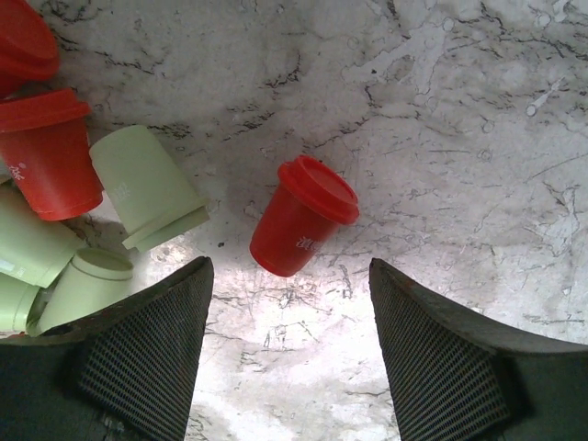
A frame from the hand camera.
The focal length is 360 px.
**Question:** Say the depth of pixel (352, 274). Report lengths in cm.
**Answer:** Depth: 17.5 cm.

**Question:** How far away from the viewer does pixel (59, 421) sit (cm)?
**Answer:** Estimated at 6.1 cm.

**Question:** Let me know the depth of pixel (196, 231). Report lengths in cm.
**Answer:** Pixel (196, 231) sits about 16.3 cm away.

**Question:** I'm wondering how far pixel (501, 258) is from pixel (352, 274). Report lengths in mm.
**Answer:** Roughly 76 mm.

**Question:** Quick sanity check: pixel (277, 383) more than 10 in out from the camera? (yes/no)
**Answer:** no

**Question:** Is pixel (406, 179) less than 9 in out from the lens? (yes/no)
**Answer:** yes

